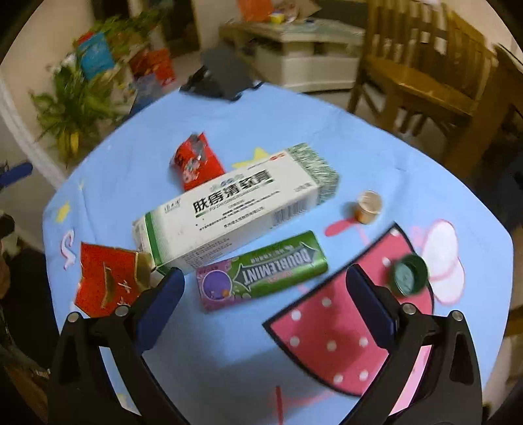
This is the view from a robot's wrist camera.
If the image were flipped horizontally, which would be further left, the small gold cap at 368,206 or the green gum pack?
1) the green gum pack
2) the small gold cap
2

Starting above the small gold cap at 368,206, does the gripper need to move right in the image to reach the green gum pack?
1) yes
2) no
2

Would a camera move just long enough to touch the crumpled red wrapper be too short to touch the green bottle cap at 410,275?
1) yes
2) no
2

If you widened the canvas to add room next to the green bottle cap at 410,275 on the side away from the crumpled red wrapper, which edge would you extend, right or left?
1) left
2) right
2

If a bug swapped left and right in a detector, which object would it wrongly call the right one, the green bottle cap at 410,275 or the crumpled red wrapper?
1) the green bottle cap
2) the crumpled red wrapper
2

Would a depth camera at this viewpoint give the green bottle cap at 410,275 a greater depth reading than the crumpled red wrapper?
1) no
2) yes
1

